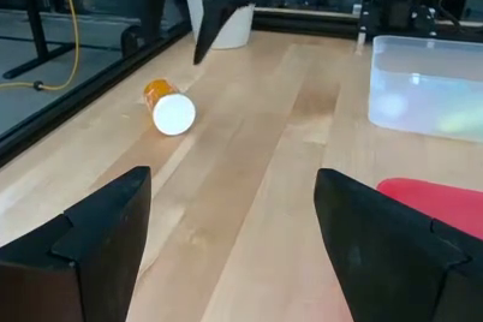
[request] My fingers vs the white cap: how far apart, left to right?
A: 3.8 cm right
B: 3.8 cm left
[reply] B
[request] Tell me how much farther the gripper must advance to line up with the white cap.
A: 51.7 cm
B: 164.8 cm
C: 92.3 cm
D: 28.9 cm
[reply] D
